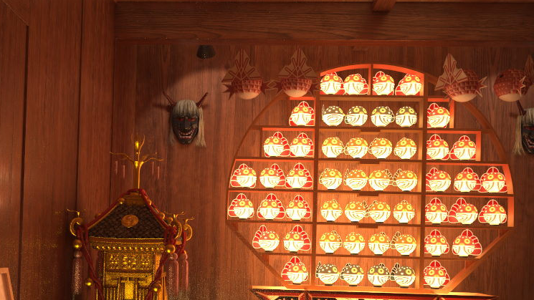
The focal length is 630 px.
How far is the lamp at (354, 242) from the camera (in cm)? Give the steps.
Endpoints: (346, 249), (361, 234)
Real size ≈ 14.5 cm
Size in the image = √((361 − 346)² + (249 − 234)²) = 21 px
Distance = focal length × real size ÷ size in the image = 630 × 14.5 ÷ 21 = 435.0 cm
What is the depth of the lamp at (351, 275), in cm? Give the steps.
Endpoints: (343, 267), (361, 280)
Real size ≈ 15.6 cm
Size in the image = √((361 − 343)² + (280 − 267)²) = 22 px
Distance = focal length × real size ÷ size in the image = 630 × 15.6 ÷ 22 = 446.7 cm
